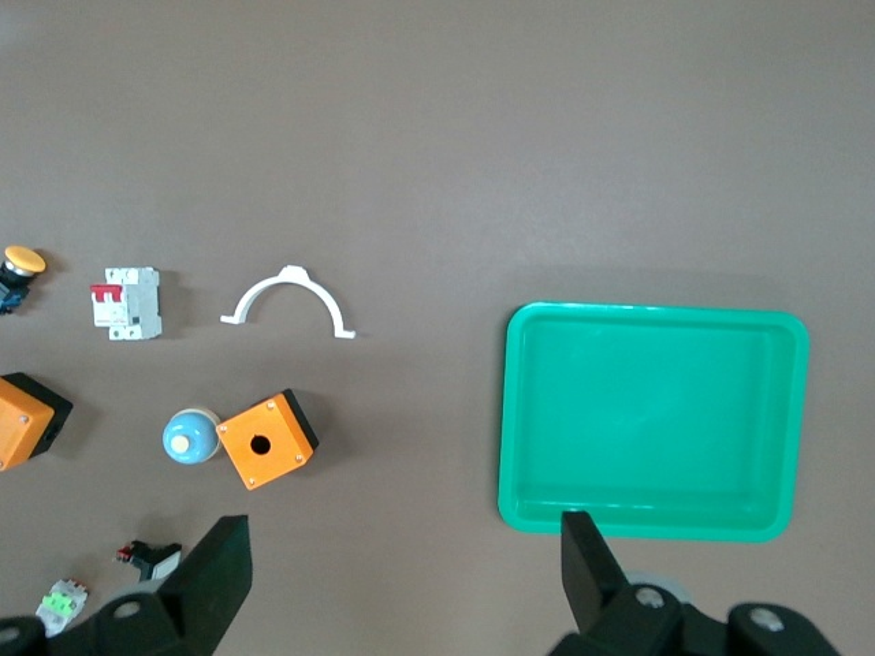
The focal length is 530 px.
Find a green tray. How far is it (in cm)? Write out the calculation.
Pixel: (654, 417)
Edge pixels: (504, 416), (800, 428)
Size in pixels = sqrt((800 - 504)^2 + (428 - 416)^2) = 296 px
Physical size: about 32.9 cm
Distance from the camera = focal length * physical size / size in pixels = 530 * 32.9 / 296 = 58.9 cm
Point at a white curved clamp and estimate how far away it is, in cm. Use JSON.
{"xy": [293, 274], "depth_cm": 59.4}
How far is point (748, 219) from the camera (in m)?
0.590
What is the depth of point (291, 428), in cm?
56.3
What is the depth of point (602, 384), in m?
0.610
